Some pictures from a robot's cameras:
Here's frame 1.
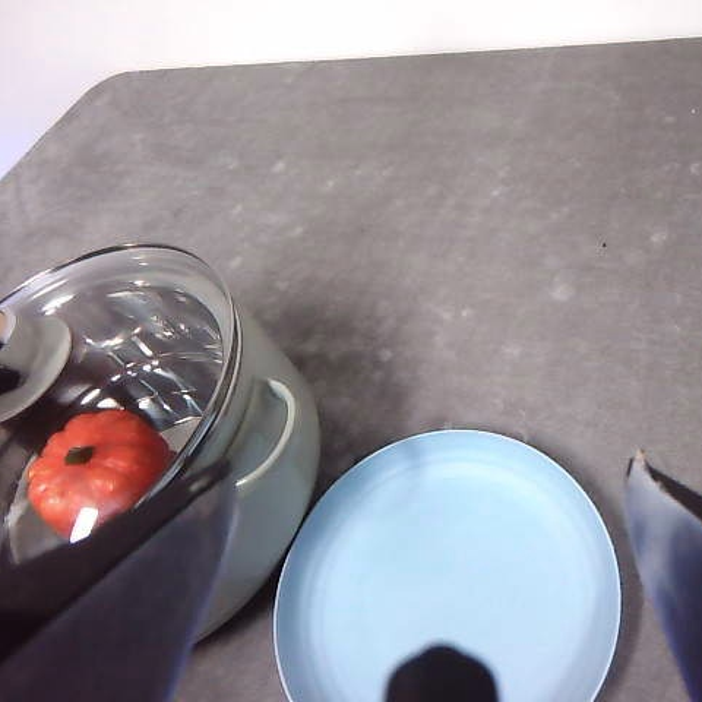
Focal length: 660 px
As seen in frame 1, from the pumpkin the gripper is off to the right.
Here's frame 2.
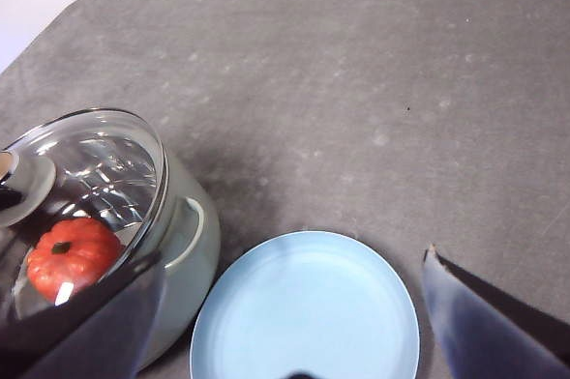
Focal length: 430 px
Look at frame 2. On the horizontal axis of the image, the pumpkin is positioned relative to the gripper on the left.
